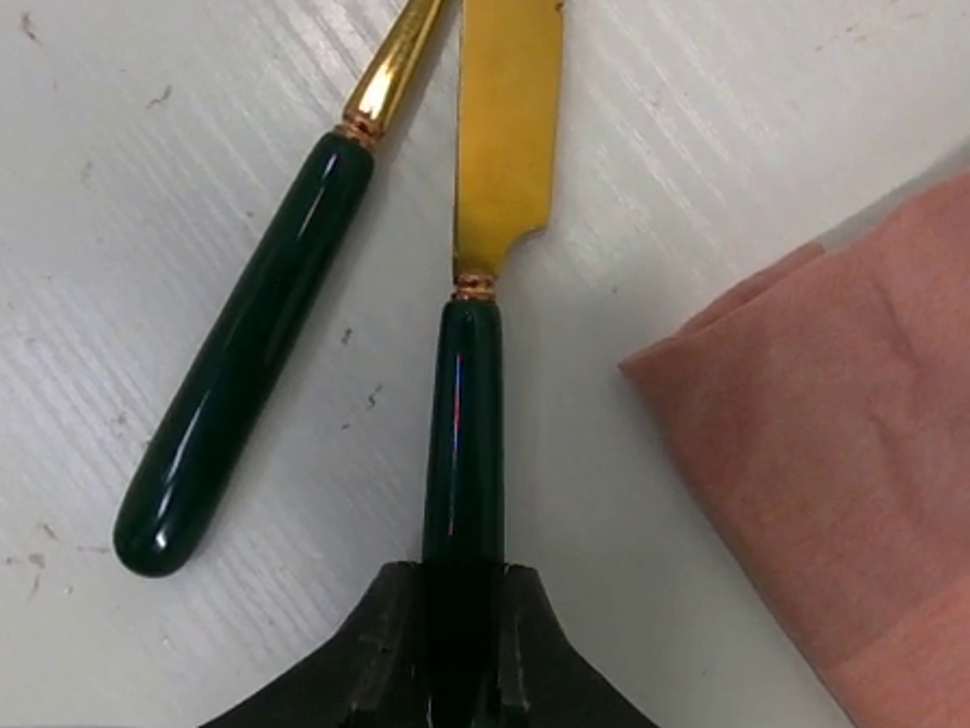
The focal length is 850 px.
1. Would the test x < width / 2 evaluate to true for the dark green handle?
yes
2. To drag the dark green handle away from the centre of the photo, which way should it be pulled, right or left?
left
